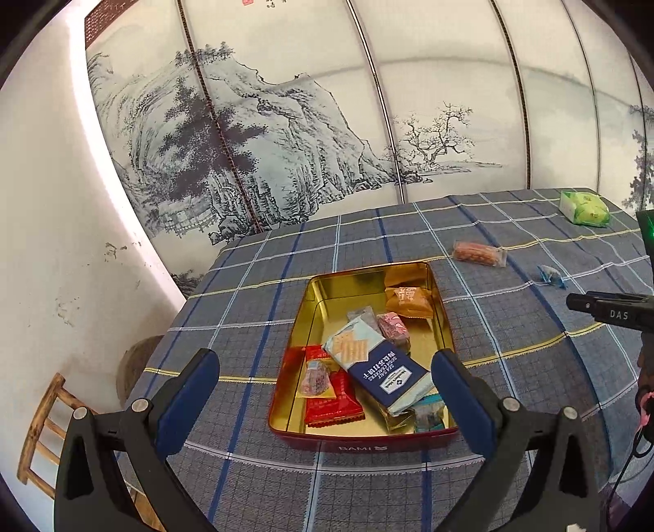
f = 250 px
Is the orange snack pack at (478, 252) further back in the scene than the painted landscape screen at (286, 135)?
Nope.
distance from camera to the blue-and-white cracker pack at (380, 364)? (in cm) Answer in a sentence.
The z-distance from the camera to the blue-and-white cracker pack at (380, 364) is 23.1 cm.
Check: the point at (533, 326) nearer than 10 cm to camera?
Nope.
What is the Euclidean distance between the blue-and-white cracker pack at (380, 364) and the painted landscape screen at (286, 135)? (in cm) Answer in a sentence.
The 3D distance between the blue-and-white cracker pack at (380, 364) and the painted landscape screen at (286, 135) comes to 69.6 cm.
